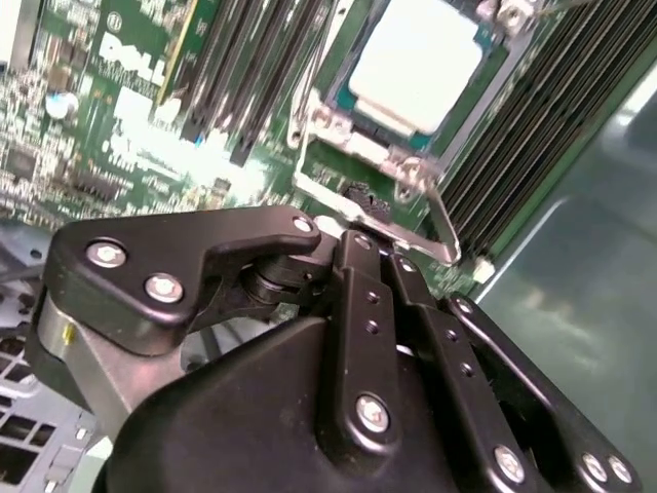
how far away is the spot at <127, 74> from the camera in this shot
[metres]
0.163 m

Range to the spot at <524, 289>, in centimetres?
18.8 cm

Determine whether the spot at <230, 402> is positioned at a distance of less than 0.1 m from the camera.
yes

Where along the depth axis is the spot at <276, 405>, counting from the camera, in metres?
0.065 m

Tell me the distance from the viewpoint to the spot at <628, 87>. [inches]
6.9 in

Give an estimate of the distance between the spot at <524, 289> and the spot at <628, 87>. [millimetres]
99 mm

